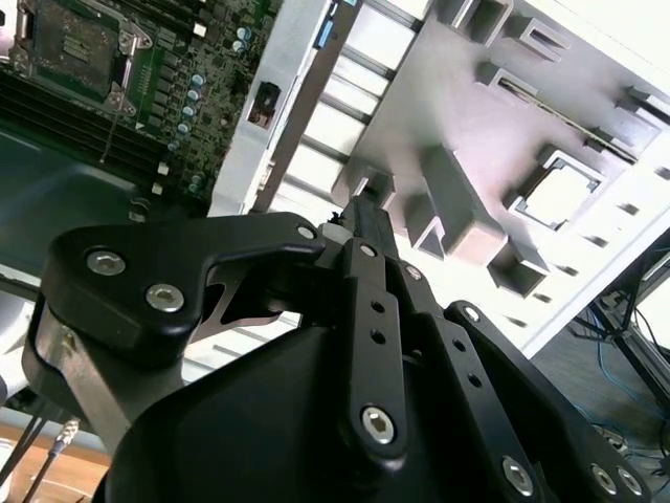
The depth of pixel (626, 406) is 172.9 cm.
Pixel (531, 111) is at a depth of 33.5 cm.
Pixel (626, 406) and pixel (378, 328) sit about 214.8 cm from each other.
